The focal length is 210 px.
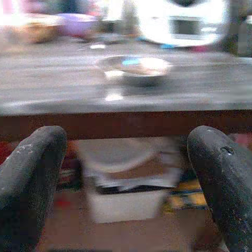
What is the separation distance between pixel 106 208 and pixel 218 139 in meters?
0.820

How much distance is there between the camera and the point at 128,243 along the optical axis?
0.877 m

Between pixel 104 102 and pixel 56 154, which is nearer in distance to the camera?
pixel 56 154

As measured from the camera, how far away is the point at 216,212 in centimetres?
7.6

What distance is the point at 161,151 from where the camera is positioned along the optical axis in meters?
0.961

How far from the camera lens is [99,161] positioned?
84.4cm

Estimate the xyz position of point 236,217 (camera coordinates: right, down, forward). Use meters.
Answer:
(0.033, 0.027, 0.066)

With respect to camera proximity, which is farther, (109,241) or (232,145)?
(109,241)

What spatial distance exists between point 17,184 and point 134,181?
789 millimetres

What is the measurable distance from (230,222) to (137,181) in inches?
30.61

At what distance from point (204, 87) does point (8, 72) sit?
1.332 feet

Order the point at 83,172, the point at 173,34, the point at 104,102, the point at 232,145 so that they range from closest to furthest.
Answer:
1. the point at 232,145
2. the point at 104,102
3. the point at 173,34
4. the point at 83,172

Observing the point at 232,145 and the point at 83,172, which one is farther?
the point at 83,172

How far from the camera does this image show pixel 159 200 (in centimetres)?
84.9

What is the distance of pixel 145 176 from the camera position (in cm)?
84.7

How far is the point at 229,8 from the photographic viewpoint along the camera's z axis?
0.712m

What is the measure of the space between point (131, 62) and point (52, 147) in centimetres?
40.4

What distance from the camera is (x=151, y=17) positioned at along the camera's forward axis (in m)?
0.674

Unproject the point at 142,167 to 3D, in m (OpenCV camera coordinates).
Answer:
(0.064, 0.169, 0.874)

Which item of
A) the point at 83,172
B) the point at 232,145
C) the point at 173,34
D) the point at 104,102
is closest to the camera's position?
the point at 232,145

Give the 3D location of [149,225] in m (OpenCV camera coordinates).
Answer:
(0.100, 0.439, 0.949)

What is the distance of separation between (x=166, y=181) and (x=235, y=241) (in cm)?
79.9

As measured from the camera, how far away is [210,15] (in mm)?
701
